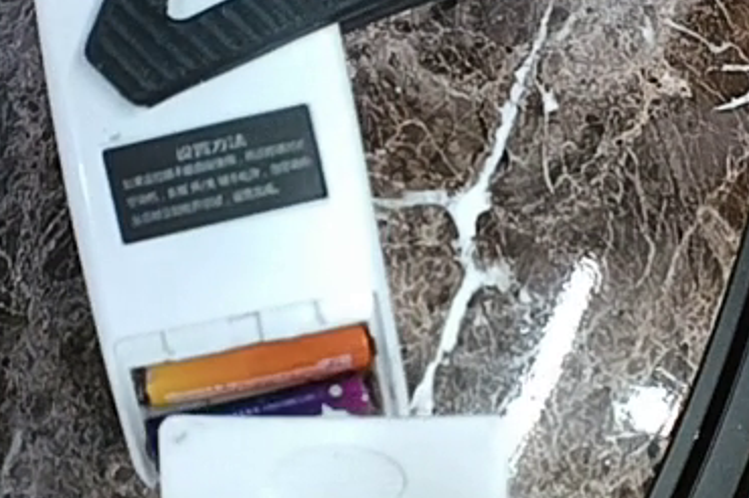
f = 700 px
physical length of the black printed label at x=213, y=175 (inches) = 1.4
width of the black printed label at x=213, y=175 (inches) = 0.6
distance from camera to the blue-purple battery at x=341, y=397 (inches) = 4.9
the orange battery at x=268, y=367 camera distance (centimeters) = 12.1
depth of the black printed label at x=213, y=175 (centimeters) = 11.7
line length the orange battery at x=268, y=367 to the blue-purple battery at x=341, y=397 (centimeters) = 1.5
